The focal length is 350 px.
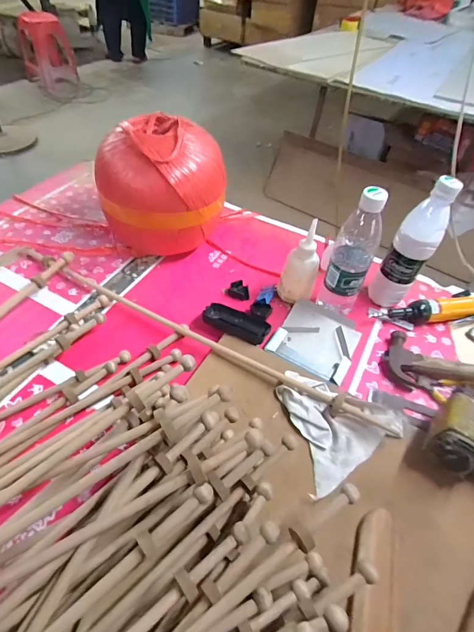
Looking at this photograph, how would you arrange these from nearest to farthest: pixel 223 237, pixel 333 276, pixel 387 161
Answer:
pixel 333 276 → pixel 223 237 → pixel 387 161

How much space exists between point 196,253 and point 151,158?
0.664 feet

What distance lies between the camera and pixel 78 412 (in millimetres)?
478

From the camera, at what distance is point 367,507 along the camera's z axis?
1.342 feet

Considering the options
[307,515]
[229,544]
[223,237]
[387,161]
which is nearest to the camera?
[229,544]

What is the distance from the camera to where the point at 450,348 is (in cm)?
59.2

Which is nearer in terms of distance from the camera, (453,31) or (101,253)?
(101,253)

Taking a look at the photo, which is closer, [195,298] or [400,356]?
[400,356]

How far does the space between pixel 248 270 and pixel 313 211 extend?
106.9 cm

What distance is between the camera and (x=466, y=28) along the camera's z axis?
1786 mm

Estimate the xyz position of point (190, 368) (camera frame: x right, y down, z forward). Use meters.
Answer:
(-0.052, 0.058, 0.391)

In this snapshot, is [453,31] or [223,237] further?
[453,31]

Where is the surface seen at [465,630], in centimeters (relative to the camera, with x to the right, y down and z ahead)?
(22.3, 30.7, 34.5)

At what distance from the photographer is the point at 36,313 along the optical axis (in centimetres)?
56.8

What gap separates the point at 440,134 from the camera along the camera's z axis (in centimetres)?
145.1

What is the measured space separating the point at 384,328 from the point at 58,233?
25.20 inches

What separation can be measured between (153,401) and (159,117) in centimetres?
46.5

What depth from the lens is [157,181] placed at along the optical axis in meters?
0.55

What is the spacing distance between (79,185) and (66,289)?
324mm

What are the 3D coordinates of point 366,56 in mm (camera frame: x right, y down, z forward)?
(535, -1075, 1497)

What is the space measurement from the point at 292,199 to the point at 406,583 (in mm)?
1602

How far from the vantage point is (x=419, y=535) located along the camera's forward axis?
40.7cm

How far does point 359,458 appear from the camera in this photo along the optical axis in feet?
1.47
